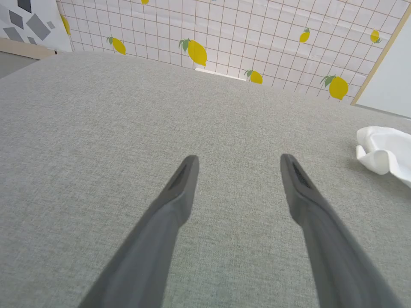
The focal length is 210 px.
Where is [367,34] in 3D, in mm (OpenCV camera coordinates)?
(554, -414, 631)

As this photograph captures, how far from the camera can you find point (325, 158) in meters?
0.224

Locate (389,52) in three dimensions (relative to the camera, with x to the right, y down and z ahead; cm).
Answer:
(78.4, -43.7, 77.2)

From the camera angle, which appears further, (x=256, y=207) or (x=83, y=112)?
(x=83, y=112)

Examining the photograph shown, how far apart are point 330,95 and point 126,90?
81.2 cm

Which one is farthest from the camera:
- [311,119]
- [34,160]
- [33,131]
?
[311,119]

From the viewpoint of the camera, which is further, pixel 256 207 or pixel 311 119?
pixel 311 119

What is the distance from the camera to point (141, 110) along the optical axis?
0.860 ft

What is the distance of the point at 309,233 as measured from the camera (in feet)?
0.227

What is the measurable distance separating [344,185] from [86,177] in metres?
0.241

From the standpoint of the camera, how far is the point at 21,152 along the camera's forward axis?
0.207 meters

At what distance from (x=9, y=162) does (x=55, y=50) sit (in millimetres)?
1052

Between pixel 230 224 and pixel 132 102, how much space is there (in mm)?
196

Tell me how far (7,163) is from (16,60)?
3.965 feet

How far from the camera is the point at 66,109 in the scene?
0.256 m

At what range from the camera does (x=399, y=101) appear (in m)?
0.896

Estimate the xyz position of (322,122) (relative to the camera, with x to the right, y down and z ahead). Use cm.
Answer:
(16.8, -4.5, 28.2)

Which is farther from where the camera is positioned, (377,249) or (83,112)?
(83,112)

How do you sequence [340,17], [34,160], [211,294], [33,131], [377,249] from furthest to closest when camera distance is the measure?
[340,17] → [33,131] → [34,160] → [377,249] → [211,294]

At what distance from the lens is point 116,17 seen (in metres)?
0.829

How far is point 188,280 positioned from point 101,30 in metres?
1.032

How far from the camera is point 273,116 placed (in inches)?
11.02

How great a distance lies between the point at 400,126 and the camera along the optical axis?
0.990 ft
